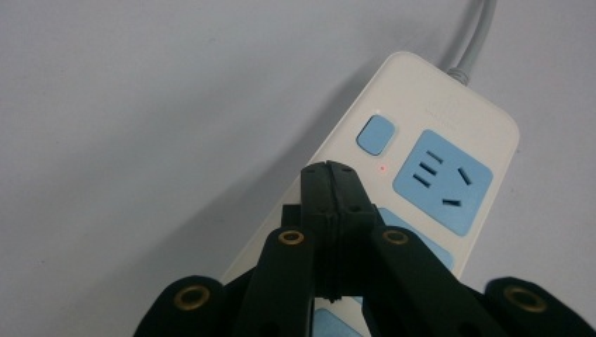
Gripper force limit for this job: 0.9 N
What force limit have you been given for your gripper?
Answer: My gripper force limit is 0.9 N.
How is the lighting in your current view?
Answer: Rather dim, with soft shadows.
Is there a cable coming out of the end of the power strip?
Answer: Yes, a grey one.
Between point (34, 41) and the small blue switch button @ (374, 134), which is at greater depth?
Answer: point (34, 41)
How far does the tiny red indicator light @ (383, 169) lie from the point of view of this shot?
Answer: 12.1cm
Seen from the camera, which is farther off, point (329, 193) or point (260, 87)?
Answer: point (260, 87)
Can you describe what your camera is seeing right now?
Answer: My black gripper is in front of a white power strip with blue socket panels, which is lying on a plain pale surface.
